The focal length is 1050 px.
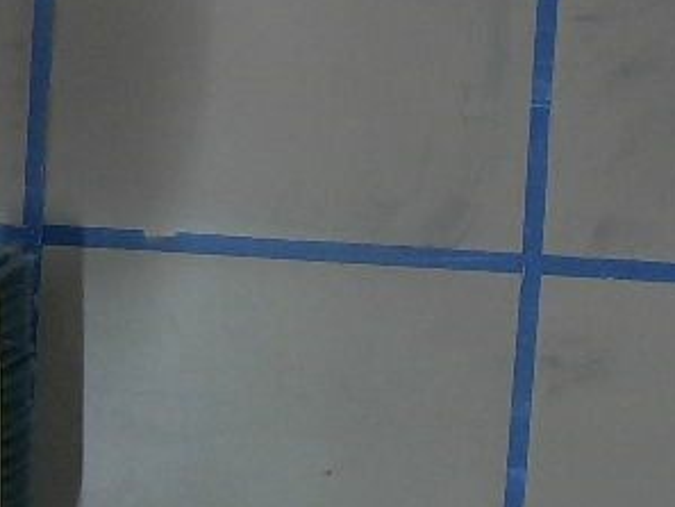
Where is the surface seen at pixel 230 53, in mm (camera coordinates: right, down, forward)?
(-51, -96, 515)

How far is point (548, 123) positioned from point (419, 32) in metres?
0.08

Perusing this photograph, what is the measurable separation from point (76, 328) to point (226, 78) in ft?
0.47

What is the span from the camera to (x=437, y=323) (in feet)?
1.68

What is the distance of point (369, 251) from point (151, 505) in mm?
166

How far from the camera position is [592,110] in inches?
19.56

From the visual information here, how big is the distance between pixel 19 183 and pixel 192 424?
0.14 meters

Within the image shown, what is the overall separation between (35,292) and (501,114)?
24.3cm

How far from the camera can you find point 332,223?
51.4 cm

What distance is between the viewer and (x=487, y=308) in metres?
0.51

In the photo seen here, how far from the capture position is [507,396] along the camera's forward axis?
509 millimetres

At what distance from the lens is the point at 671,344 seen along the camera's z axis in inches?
19.61

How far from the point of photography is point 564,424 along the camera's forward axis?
50.6cm

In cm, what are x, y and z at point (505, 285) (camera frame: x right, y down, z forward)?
(8.2, 1.6, 50.6)

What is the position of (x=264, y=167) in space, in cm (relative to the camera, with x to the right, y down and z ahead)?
(-3.5, -4.2, 51.6)

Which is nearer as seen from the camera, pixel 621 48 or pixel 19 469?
pixel 621 48

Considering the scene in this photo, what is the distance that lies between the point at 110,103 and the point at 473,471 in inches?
9.92

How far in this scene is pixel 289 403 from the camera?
1.710 feet

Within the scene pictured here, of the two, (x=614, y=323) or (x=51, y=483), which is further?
(x=51, y=483)

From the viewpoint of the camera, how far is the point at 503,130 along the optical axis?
502 mm
